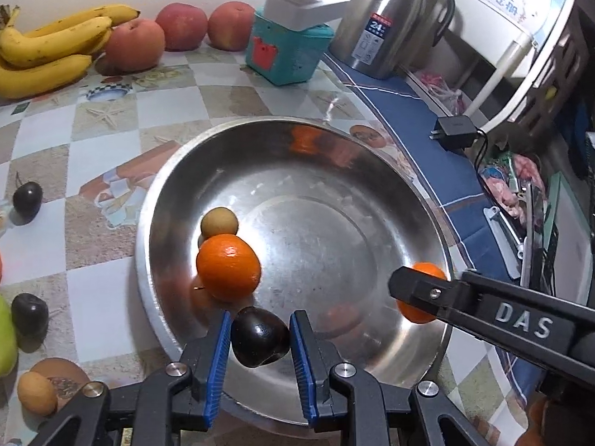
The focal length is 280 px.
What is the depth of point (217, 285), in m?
0.15
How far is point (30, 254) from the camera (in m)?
0.15
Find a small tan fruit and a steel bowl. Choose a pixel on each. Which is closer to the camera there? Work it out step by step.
Small tan fruit: at (220, 220), depth: about 17.3 cm
Steel bowl: at (328, 218), depth: about 22.2 cm
Comparison: 17.3 < 22.2
Closer to the camera: small tan fruit
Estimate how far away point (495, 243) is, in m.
0.28
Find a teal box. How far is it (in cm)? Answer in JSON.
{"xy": [286, 57], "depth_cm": 26.3}
